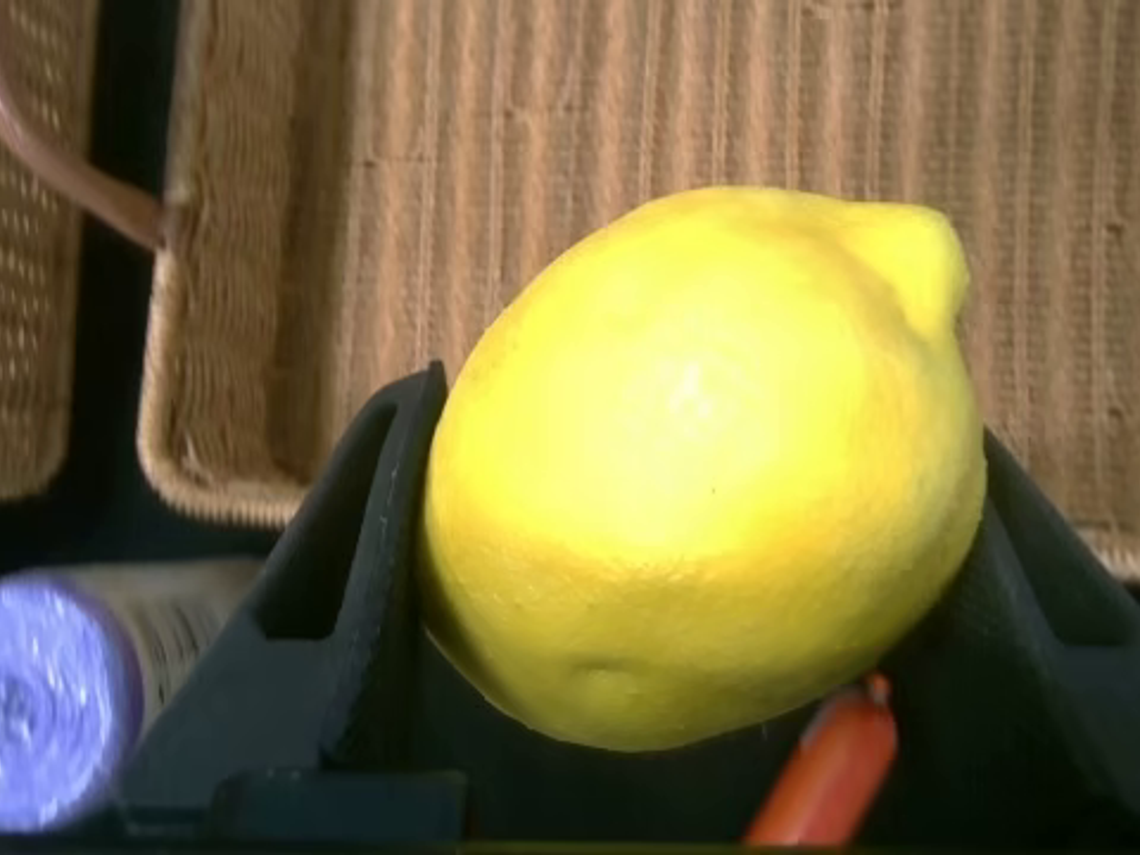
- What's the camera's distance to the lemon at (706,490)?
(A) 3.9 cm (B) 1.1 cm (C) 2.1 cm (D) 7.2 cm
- (D) 7.2 cm
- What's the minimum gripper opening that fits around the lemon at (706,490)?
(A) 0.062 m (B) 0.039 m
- (A) 0.062 m
